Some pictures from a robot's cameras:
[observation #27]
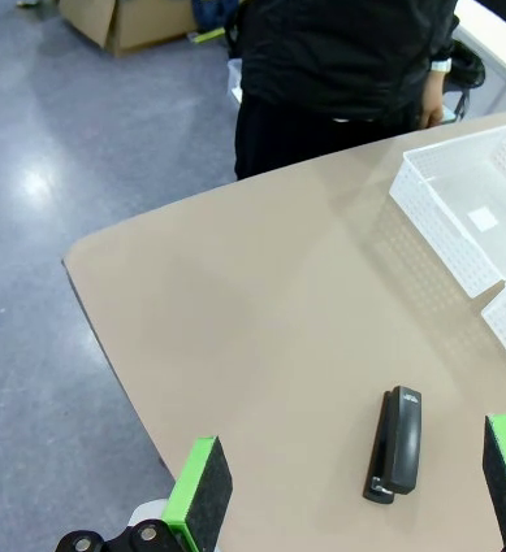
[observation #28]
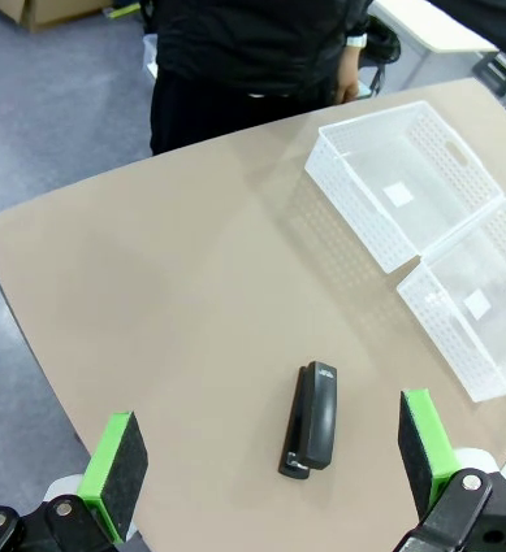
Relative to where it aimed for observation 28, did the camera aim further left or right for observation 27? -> left
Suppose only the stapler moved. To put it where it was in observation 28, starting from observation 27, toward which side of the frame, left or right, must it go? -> left
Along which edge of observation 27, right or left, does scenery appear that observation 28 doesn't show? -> left
